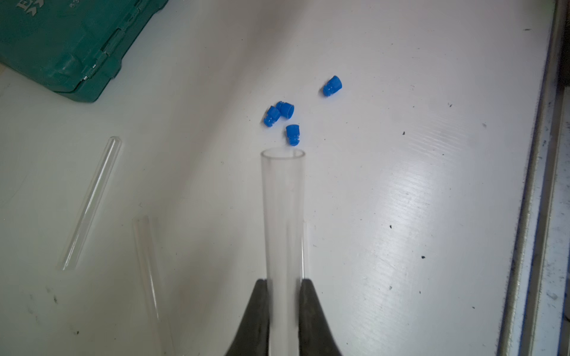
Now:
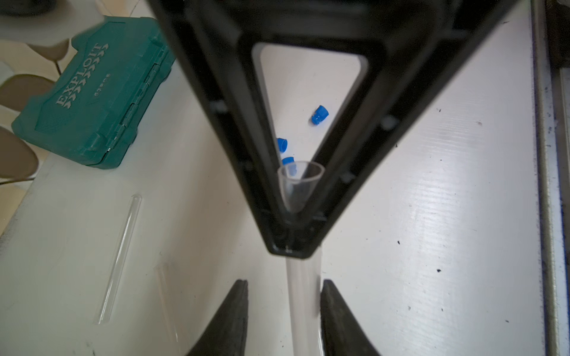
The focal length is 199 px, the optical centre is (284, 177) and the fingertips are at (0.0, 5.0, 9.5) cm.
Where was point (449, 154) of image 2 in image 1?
[452, 150]
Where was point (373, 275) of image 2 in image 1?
[362, 254]
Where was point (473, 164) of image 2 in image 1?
[471, 163]
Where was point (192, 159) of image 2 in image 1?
[186, 108]
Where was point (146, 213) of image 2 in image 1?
[125, 159]
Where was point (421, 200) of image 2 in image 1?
[418, 190]
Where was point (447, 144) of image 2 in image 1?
[451, 140]
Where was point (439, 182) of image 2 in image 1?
[437, 175]
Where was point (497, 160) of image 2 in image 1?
[492, 163]
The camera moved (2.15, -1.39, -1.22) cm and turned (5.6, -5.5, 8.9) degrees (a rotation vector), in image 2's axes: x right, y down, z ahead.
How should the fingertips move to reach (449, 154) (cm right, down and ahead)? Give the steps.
Same point in image 1: (452, 150)
Lens distortion: small
Without the rotation = (452, 150) rotated by (-5.6, 5.5, -8.9) degrees = (479, 139)
Disparity in x = 479 − 449 = 30 px
Pixels from centre = 479 − 284 = 195 px
Depth = (focal length × move right − pixels from centre × move ahead) ÷ disparity = (199 × 2.15 − 195 × (-1.22)) ÷ 30 = (427.85 − (-237.9)) ÷ 30 = 665.75 ÷ 30 = 22.2 cm
Right of the camera = (x − centre x) × depth ÷ focal length = (449 − 284) × 22.2 ÷ 199 = 18.4 cm
Down from the camera = (y − centre y) × depth ÷ focal length = (154 − 177) × 22.2 ÷ 199 = -2.6 cm
Offset = (right, down, depth) − fingertips = (18.4, -2.6, 22.2) − (0.0, 5.0, 9.5) = (18.4, -7.6, 12.7) cm
Between the fingers? no
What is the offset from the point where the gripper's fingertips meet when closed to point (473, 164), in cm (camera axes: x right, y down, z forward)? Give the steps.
Same point in image 1: (471, 163)
Lens distortion: small
Without the rotation = (471, 163) rotated by (-5.6, 5.5, -8.9) degrees = (505, 149)
Disparity in x = 505 − 473 = 32 px
Pixels from centre = 505 − 284 = 221 px
Depth = (focal length × move right − pixels from centre × move ahead) ÷ disparity = (199 × 2.15 − 221 × (-1.22)) ÷ 32 = (427.85 − (-269.62)) ÷ 32 = 697.47 ÷ 32 = 21.8 cm
Right of the camera = (x − centre x) × depth ÷ focal length = (473 − 284) × 21.8 ÷ 199 = 20.7 cm
Down from the camera = (y − centre y) × depth ÷ focal length = (164 − 177) × 21.8 ÷ 199 = -1.4 cm
Offset = (right, down, depth) − fingertips = (20.7, -1.4, 21.8) − (0.0, 5.0, 9.5) = (20.7, -6.4, 12.3) cm
Between the fingers? no
